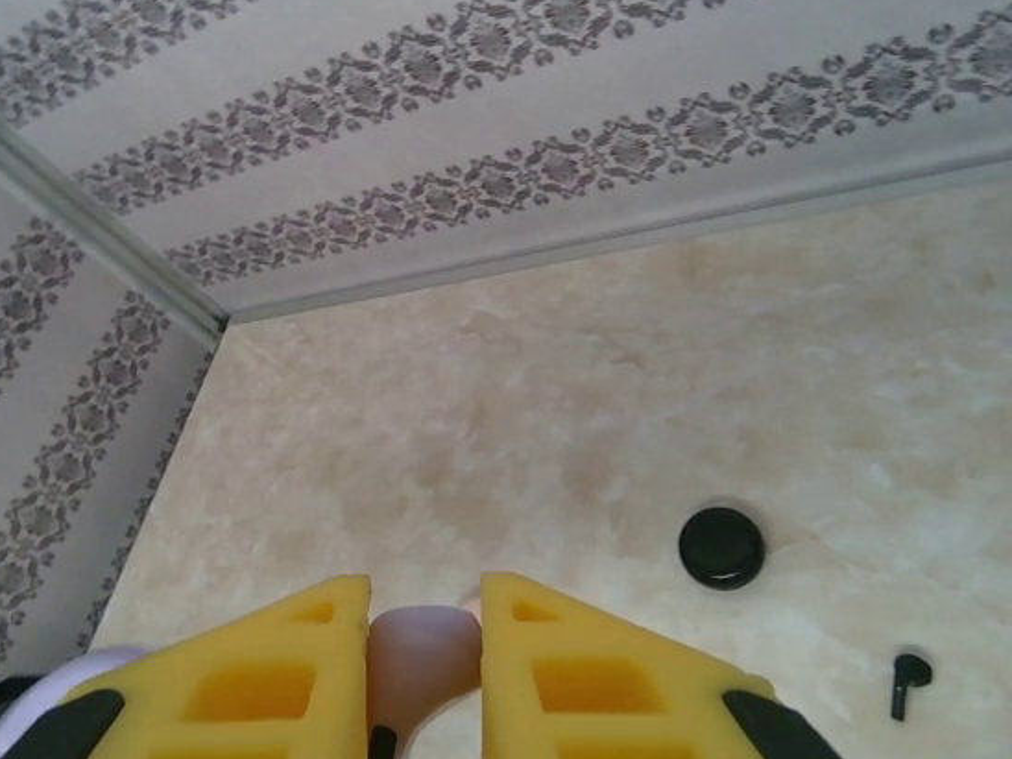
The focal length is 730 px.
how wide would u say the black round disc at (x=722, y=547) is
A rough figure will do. approx. 5cm
